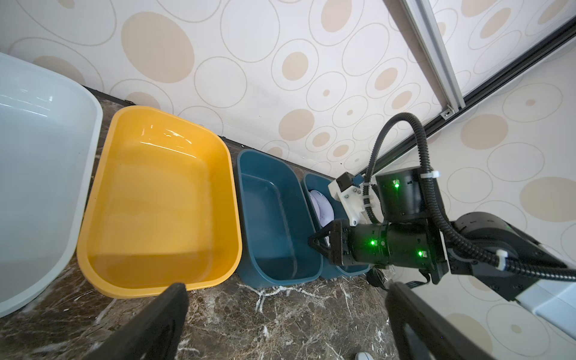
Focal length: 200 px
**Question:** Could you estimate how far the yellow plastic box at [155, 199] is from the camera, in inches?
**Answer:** 11.7

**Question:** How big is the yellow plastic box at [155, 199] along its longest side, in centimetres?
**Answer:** 24.9

